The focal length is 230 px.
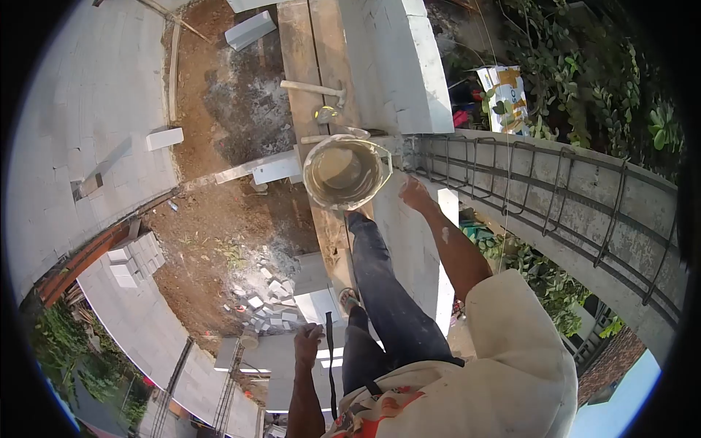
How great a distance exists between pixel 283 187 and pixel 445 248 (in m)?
2.496

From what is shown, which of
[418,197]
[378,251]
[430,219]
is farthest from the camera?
[378,251]

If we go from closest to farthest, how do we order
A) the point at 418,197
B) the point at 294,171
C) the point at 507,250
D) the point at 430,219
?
the point at 430,219, the point at 418,197, the point at 294,171, the point at 507,250

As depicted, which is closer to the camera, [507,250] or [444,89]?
[444,89]

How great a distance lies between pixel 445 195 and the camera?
0.841 m

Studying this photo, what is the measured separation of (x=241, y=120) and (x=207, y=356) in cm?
538.9

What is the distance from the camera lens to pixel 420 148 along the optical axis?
1069mm

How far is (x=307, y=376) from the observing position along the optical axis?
463 millimetres

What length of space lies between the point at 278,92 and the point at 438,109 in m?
2.294

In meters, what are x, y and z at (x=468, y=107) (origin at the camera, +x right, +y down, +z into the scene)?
(1.411, -1.334, 2.222)

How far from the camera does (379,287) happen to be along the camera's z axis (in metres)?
0.553

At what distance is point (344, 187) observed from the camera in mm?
956

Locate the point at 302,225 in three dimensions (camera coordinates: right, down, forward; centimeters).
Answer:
(-62.9, 9.7, 285.3)

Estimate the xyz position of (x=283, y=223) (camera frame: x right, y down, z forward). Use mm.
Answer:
(-872, 80, 2801)

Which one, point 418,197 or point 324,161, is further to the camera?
point 324,161

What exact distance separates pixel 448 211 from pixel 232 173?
1.740m

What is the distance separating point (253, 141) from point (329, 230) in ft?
6.771

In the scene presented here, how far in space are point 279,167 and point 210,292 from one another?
3197mm

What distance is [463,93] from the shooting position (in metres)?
2.250

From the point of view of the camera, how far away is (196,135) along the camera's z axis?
2246 millimetres

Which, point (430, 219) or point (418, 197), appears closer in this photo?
point (430, 219)

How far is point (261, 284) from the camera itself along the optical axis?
3107 mm

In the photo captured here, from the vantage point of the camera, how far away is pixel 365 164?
95.5 centimetres
